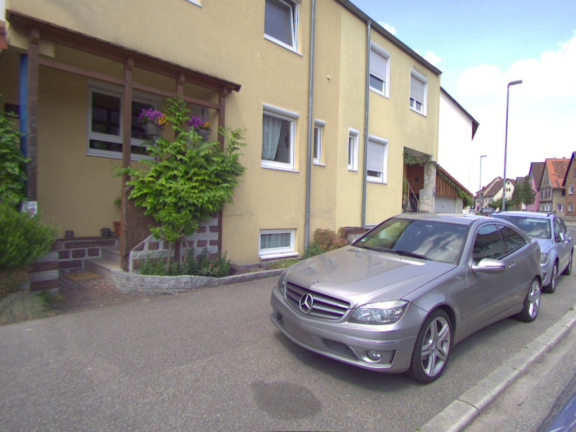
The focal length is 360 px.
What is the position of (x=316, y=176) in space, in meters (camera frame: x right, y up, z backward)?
(0.74, 0.99, -9.15)

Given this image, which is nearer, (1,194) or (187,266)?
(1,194)

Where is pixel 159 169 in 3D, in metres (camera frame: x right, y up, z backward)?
(-2.10, 0.73, -5.91)

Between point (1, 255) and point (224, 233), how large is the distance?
3.69 metres

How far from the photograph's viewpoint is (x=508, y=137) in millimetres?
18946

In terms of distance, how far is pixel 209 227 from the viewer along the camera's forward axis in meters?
6.75

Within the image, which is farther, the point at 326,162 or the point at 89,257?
the point at 326,162

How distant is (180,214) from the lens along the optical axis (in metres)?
5.84

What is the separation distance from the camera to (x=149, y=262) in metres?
5.71

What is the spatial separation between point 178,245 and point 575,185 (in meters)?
69.0

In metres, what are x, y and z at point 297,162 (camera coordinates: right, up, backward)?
(0.23, 1.27, -8.71)

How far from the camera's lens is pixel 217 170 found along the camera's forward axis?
6352 millimetres

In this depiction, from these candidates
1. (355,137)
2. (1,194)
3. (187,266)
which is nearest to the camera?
(1,194)

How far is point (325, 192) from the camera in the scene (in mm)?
9445

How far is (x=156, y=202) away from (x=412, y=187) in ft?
40.4

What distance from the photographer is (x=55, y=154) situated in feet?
20.9

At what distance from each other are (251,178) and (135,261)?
2923mm

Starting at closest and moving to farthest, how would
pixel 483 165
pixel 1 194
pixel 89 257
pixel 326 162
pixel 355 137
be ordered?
pixel 1 194
pixel 89 257
pixel 326 162
pixel 355 137
pixel 483 165

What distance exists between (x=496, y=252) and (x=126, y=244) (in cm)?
521

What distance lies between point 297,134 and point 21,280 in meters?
6.11

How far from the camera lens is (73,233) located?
6.56 m

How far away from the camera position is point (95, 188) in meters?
6.82

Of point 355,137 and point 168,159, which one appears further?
point 355,137
